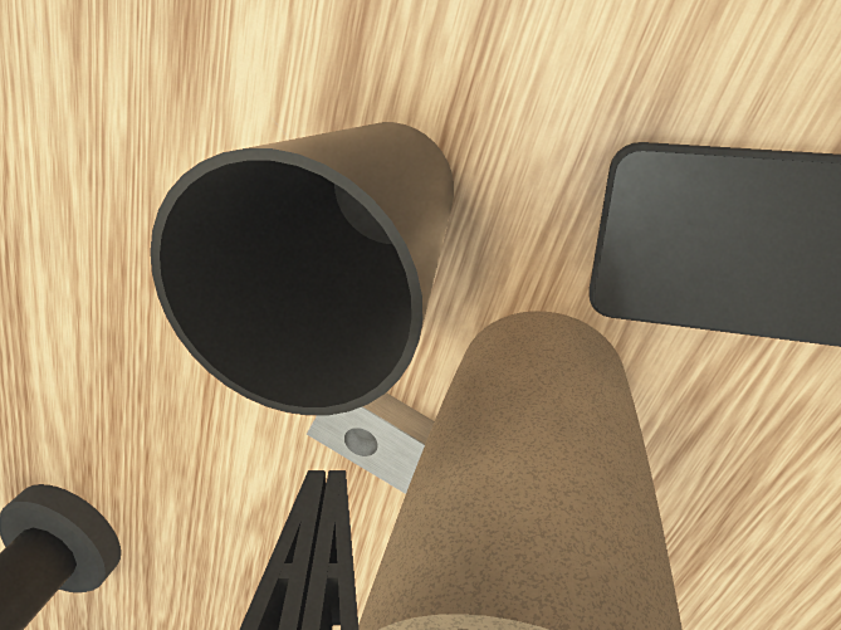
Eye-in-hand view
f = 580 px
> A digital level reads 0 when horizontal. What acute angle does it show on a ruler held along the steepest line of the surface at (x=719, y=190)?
0 deg
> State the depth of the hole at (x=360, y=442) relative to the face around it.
13 mm
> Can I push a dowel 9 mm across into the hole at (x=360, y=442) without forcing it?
yes
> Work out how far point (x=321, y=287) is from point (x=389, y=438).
103 mm
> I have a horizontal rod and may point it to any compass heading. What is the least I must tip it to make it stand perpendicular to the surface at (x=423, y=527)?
1 deg
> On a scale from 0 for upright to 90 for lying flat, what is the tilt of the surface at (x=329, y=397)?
6 deg
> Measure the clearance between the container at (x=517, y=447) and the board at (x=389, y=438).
17 mm
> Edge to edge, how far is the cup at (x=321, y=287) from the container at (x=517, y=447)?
33 mm
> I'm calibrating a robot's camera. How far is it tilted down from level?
59 deg
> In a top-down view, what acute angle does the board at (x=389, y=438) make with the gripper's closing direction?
28 deg
